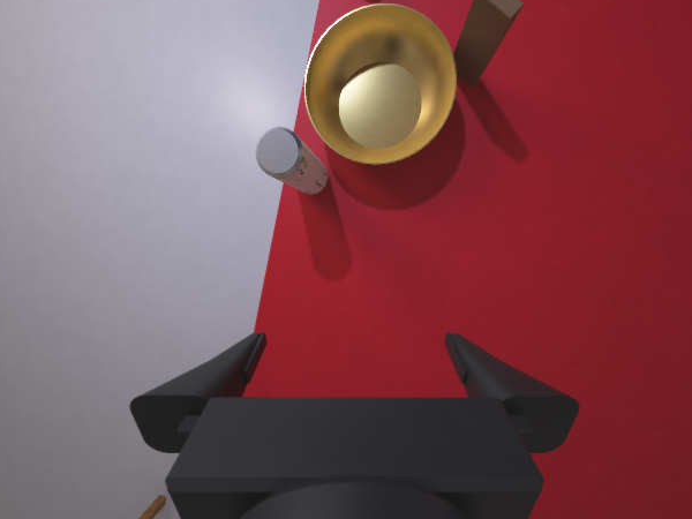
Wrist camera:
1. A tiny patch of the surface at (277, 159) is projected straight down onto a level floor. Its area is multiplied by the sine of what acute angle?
90 degrees
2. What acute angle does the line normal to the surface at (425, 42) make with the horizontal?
27 degrees
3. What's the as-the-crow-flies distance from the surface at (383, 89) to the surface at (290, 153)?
20.3 centimeters
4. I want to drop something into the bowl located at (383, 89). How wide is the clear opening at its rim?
18.8 centimeters
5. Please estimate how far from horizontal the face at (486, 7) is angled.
89 degrees
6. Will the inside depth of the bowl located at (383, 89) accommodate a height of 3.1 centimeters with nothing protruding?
yes
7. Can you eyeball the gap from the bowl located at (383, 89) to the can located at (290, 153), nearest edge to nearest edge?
2.0 centimeters
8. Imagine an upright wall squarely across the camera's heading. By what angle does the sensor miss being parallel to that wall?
80 degrees
